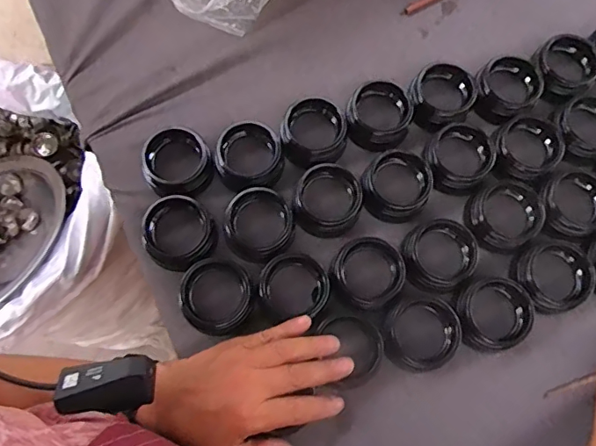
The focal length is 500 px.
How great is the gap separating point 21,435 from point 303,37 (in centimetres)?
43.5

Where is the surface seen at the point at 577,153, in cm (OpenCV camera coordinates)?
(28.8, -7.2, 51.9)

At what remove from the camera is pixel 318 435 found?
0.430m

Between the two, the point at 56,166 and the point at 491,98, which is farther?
the point at 56,166

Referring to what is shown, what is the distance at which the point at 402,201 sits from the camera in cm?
48.6

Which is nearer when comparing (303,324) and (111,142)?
(303,324)

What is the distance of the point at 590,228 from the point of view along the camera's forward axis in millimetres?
482

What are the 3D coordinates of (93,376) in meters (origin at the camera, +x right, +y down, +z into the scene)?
(-0.151, 0.114, 0.373)

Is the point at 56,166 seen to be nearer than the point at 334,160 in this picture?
No

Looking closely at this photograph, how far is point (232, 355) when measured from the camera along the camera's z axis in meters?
0.409

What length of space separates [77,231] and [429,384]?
59.1 cm

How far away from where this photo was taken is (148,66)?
0.518 metres

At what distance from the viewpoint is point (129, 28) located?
1.746ft

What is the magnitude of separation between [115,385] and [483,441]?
30.8cm

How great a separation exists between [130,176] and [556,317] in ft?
1.423

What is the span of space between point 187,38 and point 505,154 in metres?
0.343

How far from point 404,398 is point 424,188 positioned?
0.193 meters

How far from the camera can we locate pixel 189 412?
395 mm

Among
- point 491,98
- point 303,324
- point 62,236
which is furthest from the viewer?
point 62,236

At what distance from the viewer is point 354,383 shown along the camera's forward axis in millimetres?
445

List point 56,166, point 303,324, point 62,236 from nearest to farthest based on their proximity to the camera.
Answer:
point 303,324 → point 62,236 → point 56,166

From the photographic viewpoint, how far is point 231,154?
492mm

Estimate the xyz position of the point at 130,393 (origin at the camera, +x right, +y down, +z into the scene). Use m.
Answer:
(-0.122, 0.124, 0.367)
